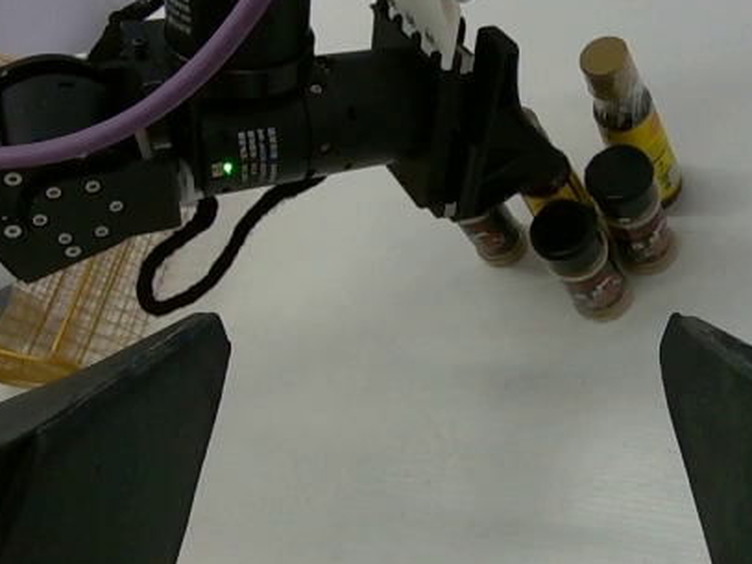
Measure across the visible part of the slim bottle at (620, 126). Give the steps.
Actual size ≈ 3.5 cm
Endpoints: (601, 134), (656, 113)
Size in pixels = √((656 − 601)² + (134 − 113)²) = 59 px
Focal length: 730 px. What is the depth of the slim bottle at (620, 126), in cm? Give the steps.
Distance = focal length × actual size ÷ size in pixels = 730 × 3.5 ÷ 59 = 43.3 cm
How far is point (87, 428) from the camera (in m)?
0.095
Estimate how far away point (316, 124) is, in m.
0.315
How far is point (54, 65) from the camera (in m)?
0.285
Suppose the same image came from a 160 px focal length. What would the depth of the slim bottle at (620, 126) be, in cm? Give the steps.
Distance = focal length × actual size ÷ size in pixels = 160 × 3.5 ÷ 59 = 9.5 cm
